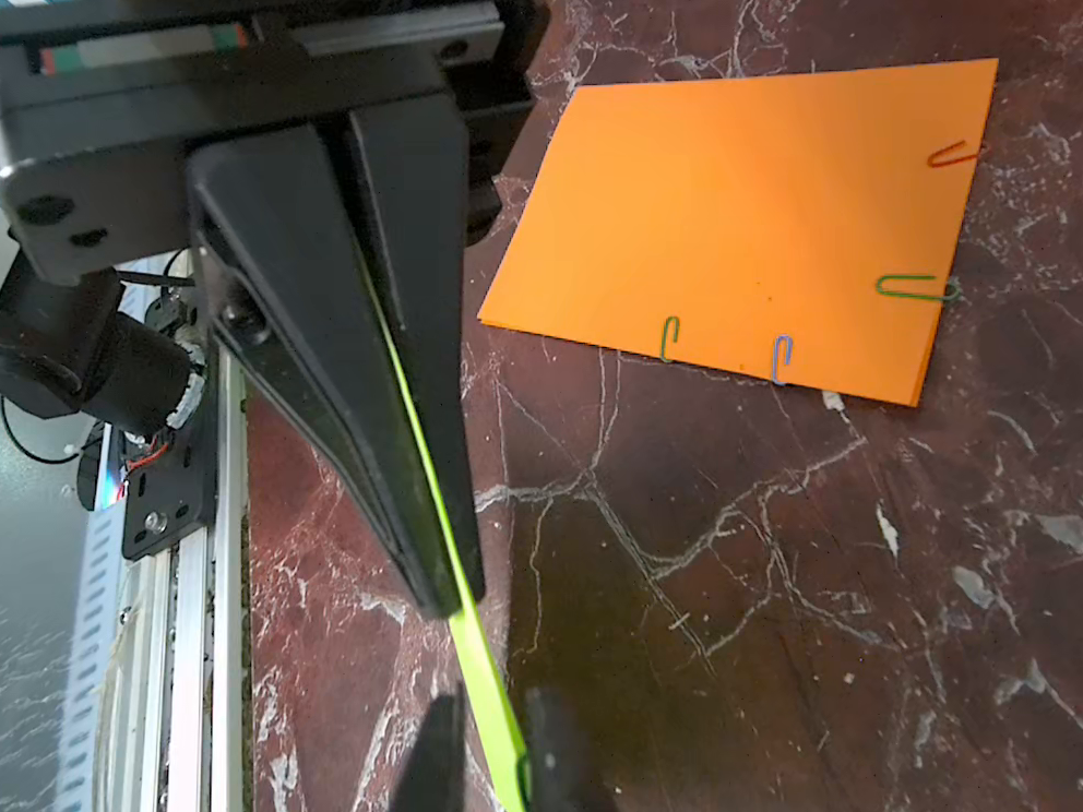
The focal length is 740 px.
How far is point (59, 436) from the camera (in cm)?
56.8
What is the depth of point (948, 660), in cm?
23.0
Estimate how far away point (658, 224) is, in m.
0.362
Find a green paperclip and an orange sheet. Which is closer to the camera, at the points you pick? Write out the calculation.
Green paperclip: at (949, 296), depth ~ 27.5 cm
Orange sheet: at (730, 204), depth ~ 34.5 cm
Depths: 27.5 < 34.5
Closer: green paperclip
